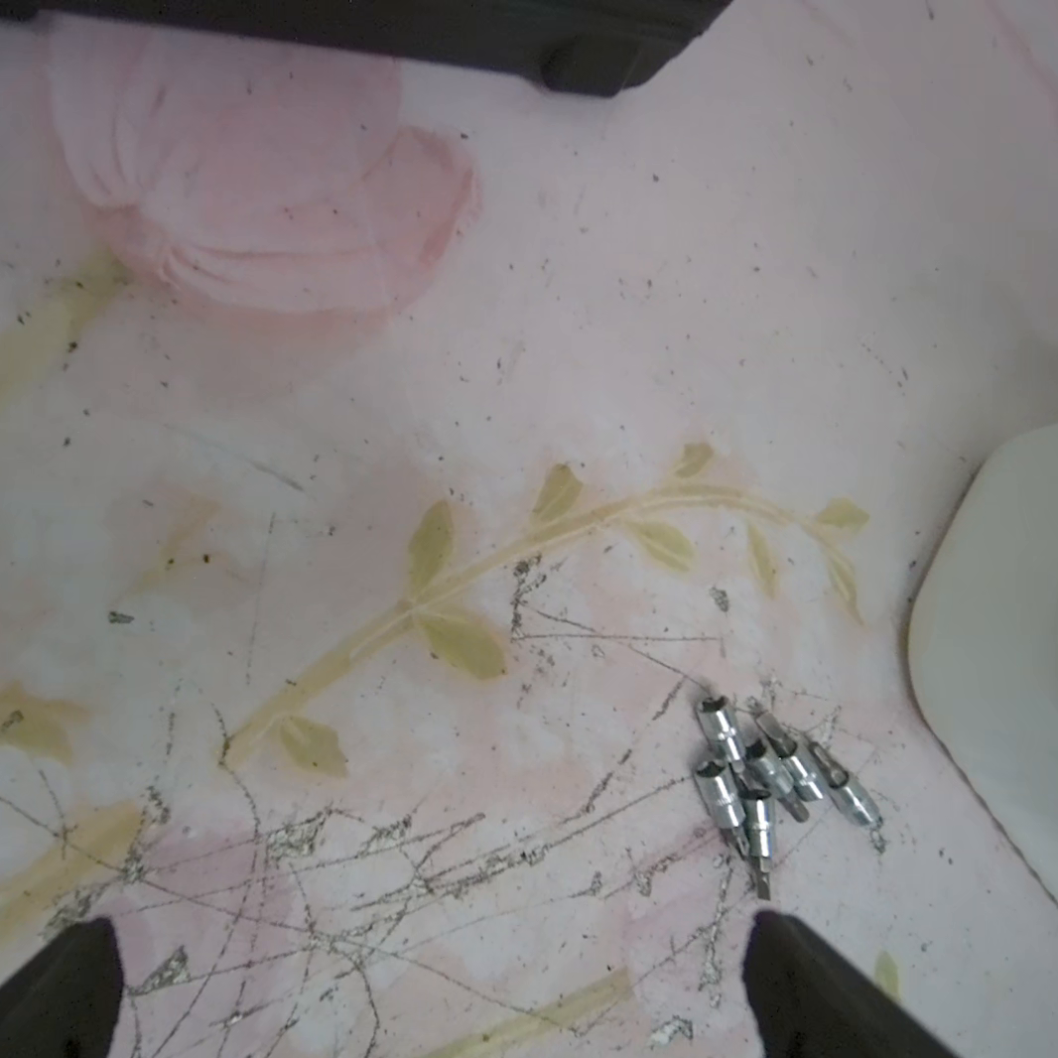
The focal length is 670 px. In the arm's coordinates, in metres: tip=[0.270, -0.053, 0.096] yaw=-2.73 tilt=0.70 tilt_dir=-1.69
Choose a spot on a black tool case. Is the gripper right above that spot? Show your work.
Black tool case: at (587, 47)
Where the gripper would land: (307, 835)
Offset right in the image ≈ 0.067 m
Offset up in the image ≈ 0.201 m
Image right, in the arm's axes = (cos(yaw), sin(yaw)) = (cos(-2.73), sin(-2.73)) = (-0.916, -0.400)
Image up, in the arm's axes = (-sin(yaw), cos(yaw)) = (0.400, -0.916)
Move = offset right · image right + offset up · image up = 0.067 · (-0.916, -0.400) + 0.201 · (0.400, -0.916) = (0.019, -0.211) m
New position = tip + move = (0.270, -0.053) + (0.019, -0.211) = (0.289, -0.264) m
Length of the move = √(0.019² + (-0.211)²) = 0.212 m
Lined up (within 0.02 m)? 0.212 ≥ 0.02, so no
